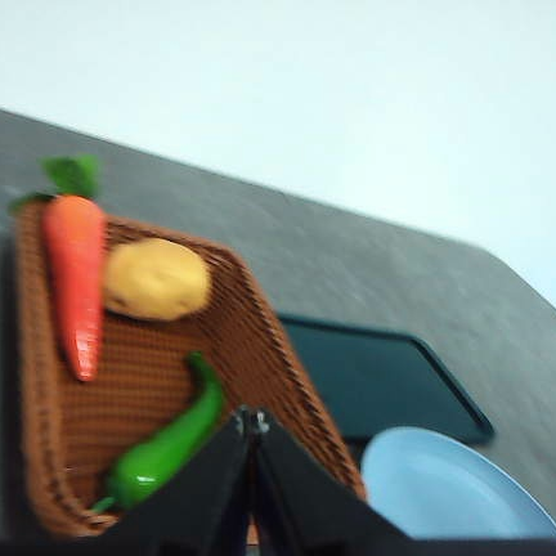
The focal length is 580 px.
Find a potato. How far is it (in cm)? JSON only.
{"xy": [157, 279], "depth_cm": 43.7}
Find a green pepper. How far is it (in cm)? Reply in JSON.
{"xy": [167, 442], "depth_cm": 34.1}
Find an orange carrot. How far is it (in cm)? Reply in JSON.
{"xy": [76, 281], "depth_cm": 40.2}
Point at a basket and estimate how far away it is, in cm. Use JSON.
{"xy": [146, 386], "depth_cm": 41.6}
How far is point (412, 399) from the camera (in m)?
0.582
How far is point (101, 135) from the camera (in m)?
0.755
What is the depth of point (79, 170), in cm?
44.8
